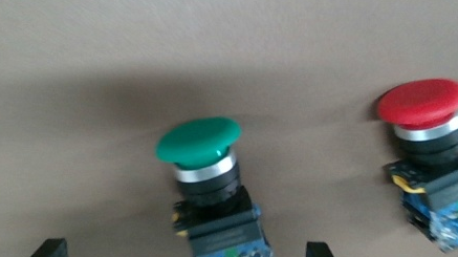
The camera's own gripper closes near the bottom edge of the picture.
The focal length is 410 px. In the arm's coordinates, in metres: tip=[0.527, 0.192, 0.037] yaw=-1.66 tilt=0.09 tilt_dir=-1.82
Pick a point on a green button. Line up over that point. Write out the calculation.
Green button: pixel (213, 202)
Spot straight below the gripper: (189, 232)
Offset right in the image ≈ 0.011 m
Offset up in the image ≈ 0.013 m
Image right, in the arm's axes = (cos(yaw), sin(yaw)) = (cos(-1.66), sin(-1.66)) = (-0.089, -0.996)
Image up, in the arm's axes = (-sin(yaw), cos(yaw)) = (0.996, -0.089)
Move = offset right * image right + offset up * image up = 0.011 * (-0.089, -0.996) + 0.013 * (0.996, -0.089) = (0.012, -0.012) m
New position = tip + move = (0.527, 0.192) + (0.012, -0.012) = (0.539, 0.180) m
Length of the move = sqrt(0.012^2 + (-0.012)^2) = 0.017 m
Lined up to begin with (within 0.02 m)? 0.017 < 0.02, so yes
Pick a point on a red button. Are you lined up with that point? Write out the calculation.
Red button: pixel (434, 162)
Spot straight below the gripper: (189, 232)
Offset right in the image ≈ 0.116 m
Offset up in the image ≈ 0.027 m
Image right, in the arm's axes = (cos(yaw), sin(yaw)) = (cos(-1.66), sin(-1.66)) = (-0.089, -0.996)
Image up, in the arm's axes = (-sin(yaw), cos(yaw)) = (0.996, -0.089)
Move = offset right * image right + offset up * image up = 0.116 * (-0.089, -0.996) + 0.027 * (0.996, -0.089) = (0.017, -0.118) m
New position = tip + move = (0.527, 0.192) + (0.017, -0.118) = (0.544, 0.074) m
Length of the move = sqrt(0.017^2 + (-0.118)^2) = 0.119 m
Lined up (within 0.02 m)? 0.119 >= 0.02, so no
